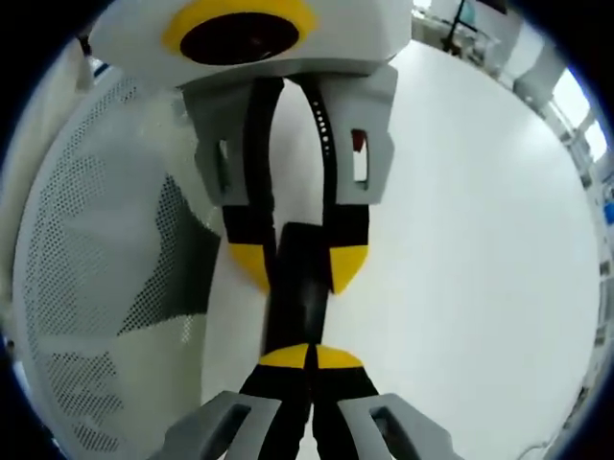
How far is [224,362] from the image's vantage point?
0.439ft

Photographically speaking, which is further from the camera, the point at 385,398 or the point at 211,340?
the point at 211,340

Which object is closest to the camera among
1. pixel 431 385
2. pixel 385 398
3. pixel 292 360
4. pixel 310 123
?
pixel 385 398

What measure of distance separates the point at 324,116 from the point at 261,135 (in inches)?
1.37

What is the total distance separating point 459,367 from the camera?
0.119 m

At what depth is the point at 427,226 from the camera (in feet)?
0.500

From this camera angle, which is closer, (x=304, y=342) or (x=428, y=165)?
(x=304, y=342)

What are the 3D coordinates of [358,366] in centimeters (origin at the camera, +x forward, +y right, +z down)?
(7.5, 2.2, 5.3)

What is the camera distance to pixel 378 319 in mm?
138

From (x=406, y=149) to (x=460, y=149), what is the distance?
8.4 centimetres

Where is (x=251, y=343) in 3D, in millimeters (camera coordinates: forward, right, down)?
(138, -43, 75)

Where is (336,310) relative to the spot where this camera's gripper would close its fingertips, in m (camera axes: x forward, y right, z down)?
(0.014, 0.009, -0.008)

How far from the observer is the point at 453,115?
18.7 centimetres

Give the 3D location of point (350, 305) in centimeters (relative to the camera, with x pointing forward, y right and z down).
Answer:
(14.2, 3.1, 4.4)

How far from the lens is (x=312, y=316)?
0.128m

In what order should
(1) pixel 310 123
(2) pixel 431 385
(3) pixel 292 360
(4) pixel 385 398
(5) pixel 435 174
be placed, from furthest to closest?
(1) pixel 310 123, (5) pixel 435 174, (2) pixel 431 385, (3) pixel 292 360, (4) pixel 385 398

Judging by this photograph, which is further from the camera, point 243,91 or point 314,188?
point 314,188

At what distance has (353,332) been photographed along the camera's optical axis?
137 millimetres

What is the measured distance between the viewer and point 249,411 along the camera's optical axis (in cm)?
4.7

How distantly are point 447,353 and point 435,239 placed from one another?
0.101m

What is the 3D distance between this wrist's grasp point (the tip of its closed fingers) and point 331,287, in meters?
0.028

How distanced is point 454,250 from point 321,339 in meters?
0.135

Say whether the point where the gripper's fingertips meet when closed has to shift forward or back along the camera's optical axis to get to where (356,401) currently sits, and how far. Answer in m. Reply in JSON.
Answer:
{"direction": "back", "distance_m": 0.077}

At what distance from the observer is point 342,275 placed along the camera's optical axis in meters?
0.118

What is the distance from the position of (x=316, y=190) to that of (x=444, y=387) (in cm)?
21.3

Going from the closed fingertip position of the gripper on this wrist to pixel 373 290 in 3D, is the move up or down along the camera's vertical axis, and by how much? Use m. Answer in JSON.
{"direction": "up", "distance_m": 0.021}

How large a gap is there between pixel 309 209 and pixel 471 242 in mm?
155
